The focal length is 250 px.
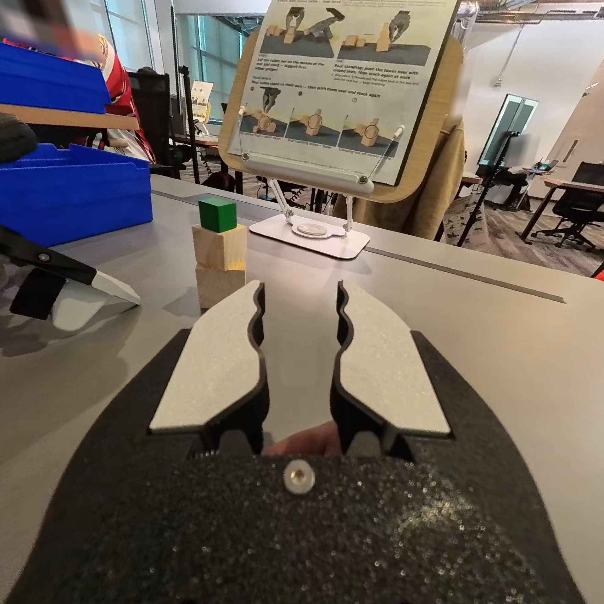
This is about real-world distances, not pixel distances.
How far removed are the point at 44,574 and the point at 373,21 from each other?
578mm

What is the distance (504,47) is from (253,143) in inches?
257.03

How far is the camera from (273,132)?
0.41 meters

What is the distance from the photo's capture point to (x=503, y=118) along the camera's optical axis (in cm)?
131.3

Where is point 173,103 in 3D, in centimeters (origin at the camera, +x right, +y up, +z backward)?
(-112.0, 172.6, -220.9)

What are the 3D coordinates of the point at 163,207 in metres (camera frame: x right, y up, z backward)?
(-0.310, 0.211, -0.567)

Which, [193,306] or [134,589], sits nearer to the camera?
[134,589]

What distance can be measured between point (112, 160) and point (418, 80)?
0.53 m

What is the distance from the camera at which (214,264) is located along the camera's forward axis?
263mm

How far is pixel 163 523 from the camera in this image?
4.3 cm

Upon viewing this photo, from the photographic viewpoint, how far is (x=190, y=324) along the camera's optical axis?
264 mm

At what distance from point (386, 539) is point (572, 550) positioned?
20.2cm

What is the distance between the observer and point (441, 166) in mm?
1357

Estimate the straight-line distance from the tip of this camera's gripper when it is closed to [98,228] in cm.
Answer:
43.1

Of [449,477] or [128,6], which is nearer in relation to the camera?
[449,477]

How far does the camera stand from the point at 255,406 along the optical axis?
0.07 meters

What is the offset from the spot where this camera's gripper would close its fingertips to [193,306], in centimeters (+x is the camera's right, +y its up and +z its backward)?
(-12.3, -1.5, -14.5)

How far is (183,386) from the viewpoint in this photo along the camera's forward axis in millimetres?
71

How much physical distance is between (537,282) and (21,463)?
0.69 m

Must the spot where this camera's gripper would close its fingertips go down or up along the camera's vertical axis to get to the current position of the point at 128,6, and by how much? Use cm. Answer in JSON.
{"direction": "up", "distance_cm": 498.7}

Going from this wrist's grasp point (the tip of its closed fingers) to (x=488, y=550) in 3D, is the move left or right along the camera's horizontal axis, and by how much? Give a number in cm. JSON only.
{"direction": "right", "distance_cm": 3.1}

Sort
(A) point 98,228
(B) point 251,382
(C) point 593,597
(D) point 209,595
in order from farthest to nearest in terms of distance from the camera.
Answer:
(A) point 98,228 → (C) point 593,597 → (B) point 251,382 → (D) point 209,595

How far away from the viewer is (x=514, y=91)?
14.555 feet

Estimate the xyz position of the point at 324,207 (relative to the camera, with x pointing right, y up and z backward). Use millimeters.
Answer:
(257, 1090, -2931)

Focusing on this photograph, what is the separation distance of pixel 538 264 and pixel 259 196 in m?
3.49

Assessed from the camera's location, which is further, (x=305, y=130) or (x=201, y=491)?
(x=305, y=130)

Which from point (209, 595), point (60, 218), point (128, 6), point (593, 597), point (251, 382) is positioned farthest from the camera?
point (128, 6)
